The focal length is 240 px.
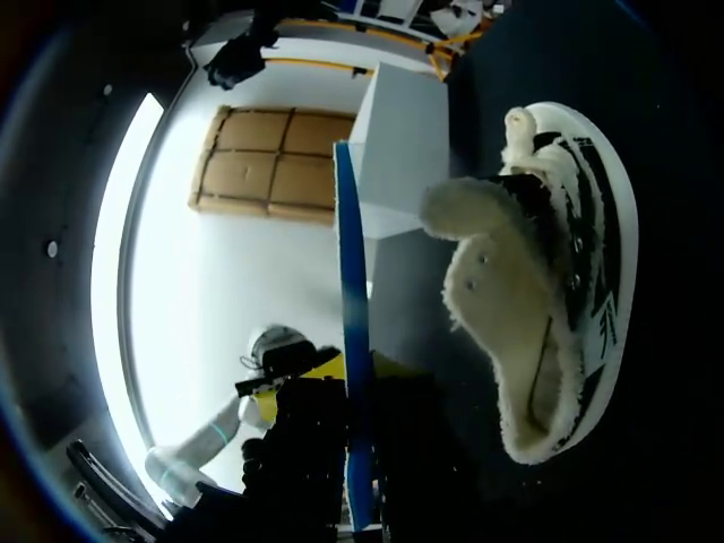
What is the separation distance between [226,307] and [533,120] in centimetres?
167.7

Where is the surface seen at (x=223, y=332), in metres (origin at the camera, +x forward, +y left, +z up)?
(1.389, 0.934, -0.428)

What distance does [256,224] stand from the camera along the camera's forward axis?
144.3cm

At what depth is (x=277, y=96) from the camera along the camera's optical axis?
1442mm

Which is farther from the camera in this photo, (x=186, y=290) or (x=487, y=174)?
(x=186, y=290)

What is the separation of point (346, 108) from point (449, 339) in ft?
5.922

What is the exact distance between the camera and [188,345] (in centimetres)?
132.2

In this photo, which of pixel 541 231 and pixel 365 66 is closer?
pixel 541 231

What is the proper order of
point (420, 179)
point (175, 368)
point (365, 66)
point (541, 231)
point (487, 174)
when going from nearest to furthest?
point (541, 231) → point (487, 174) → point (420, 179) → point (175, 368) → point (365, 66)

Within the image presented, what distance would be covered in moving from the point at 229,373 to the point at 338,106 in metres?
2.104

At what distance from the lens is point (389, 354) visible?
0.500 m

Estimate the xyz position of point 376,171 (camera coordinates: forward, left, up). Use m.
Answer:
(0.324, -0.020, 0.139)

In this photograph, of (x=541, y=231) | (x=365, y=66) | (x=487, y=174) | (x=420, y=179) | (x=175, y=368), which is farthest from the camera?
(x=365, y=66)

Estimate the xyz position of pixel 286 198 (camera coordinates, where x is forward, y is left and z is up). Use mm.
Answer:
(1371, 456, 426)

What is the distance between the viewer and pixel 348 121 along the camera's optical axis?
4.676 feet

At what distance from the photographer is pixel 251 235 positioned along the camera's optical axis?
4.719 feet

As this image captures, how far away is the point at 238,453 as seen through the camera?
123.9cm

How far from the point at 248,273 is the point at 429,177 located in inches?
54.54

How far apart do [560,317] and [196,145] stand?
82.34 inches

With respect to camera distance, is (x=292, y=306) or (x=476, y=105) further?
(x=292, y=306)

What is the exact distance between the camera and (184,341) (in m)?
1.317

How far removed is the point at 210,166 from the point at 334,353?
64.03 inches

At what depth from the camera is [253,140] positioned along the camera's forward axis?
133.3 cm
